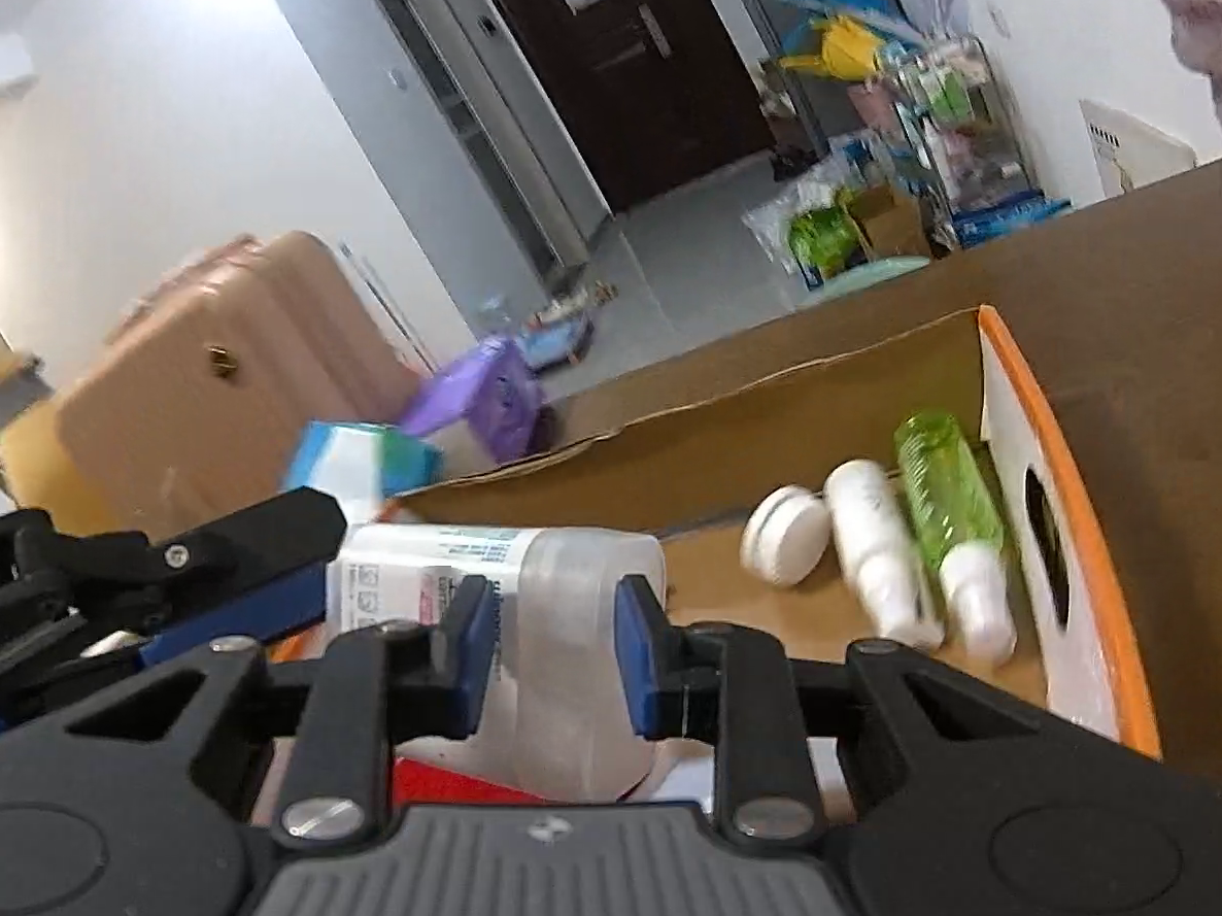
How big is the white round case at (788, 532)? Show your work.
Actual size ≈ 4.1 cm
Opposite edges: (761, 579), (813, 491)
Size in pixels = √((813 − 761)² + (579 − 491)²) = 102 px
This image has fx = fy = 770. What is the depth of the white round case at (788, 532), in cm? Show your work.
Distance = focal length × actual size ÷ size in pixels = 770 × 4.1 ÷ 102 = 31.0 cm
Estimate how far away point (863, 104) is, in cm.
237.7
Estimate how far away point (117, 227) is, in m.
3.093
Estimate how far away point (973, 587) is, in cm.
22.7
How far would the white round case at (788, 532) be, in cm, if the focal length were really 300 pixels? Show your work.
Distance = focal length × actual size ÷ size in pixels = 300 × 4.1 ÷ 102 = 12.1 cm
